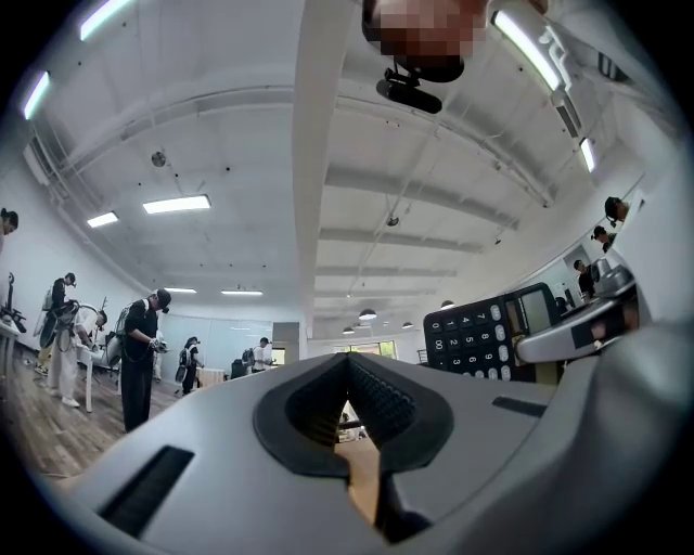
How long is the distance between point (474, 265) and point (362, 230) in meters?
4.856

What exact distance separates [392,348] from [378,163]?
23.206 ft

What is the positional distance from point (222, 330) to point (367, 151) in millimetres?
6666

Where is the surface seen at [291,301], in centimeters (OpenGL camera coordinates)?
(-215.7, -98.8, -596.8)

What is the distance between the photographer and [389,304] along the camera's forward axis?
289.71 inches

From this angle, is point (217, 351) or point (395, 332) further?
point (395, 332)

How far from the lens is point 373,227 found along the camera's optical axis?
12.685ft

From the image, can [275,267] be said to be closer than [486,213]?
No

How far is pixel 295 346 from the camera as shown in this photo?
5497 millimetres

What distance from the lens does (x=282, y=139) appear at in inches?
73.80

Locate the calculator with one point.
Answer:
(493, 337)

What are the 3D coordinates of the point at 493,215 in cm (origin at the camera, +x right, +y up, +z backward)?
(392.6, 164.1, -339.3)

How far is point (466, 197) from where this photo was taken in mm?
2957

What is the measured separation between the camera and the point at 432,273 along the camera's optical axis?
592.7 cm

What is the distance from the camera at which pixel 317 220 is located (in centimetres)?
131.2

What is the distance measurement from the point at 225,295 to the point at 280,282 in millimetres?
2198

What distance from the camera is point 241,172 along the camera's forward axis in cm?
220.0

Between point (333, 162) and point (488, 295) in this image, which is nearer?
point (333, 162)
